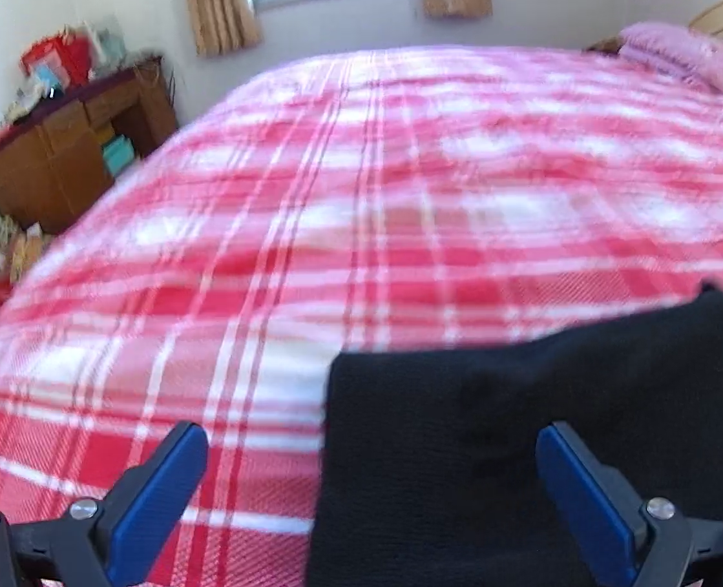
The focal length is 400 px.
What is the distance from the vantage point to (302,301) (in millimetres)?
246

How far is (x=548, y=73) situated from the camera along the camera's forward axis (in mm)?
784

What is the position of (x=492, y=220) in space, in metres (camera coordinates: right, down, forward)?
(0.106, -0.060, 0.307)

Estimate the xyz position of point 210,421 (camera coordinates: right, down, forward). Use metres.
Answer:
(-0.076, 0.064, 0.182)

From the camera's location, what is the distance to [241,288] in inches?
10.34

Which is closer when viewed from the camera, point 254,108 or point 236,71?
point 254,108

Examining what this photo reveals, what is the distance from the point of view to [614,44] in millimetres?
1303

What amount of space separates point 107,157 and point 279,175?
1749mm

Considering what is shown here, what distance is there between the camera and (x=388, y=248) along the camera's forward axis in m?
0.289

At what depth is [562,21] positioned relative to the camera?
1.676m

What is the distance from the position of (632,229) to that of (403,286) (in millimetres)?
215

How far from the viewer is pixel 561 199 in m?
0.320

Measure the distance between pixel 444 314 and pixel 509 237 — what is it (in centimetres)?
10.2

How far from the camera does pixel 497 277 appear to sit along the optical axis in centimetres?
25.2

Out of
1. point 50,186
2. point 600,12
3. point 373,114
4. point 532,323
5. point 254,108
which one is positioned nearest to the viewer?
point 532,323

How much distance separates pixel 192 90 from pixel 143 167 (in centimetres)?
200.9

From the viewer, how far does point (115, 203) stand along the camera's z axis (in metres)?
0.424

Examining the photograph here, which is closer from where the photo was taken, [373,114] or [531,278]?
[531,278]

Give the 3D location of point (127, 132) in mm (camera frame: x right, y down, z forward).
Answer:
(-1330, -927, 1835)

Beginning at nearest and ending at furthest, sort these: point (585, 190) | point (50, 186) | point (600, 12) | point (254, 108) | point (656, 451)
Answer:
1. point (656, 451)
2. point (585, 190)
3. point (254, 108)
4. point (50, 186)
5. point (600, 12)

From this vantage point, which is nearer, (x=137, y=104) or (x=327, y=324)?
(x=327, y=324)

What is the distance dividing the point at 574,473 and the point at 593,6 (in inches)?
104.05

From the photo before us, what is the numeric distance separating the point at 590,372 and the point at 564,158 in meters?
0.319
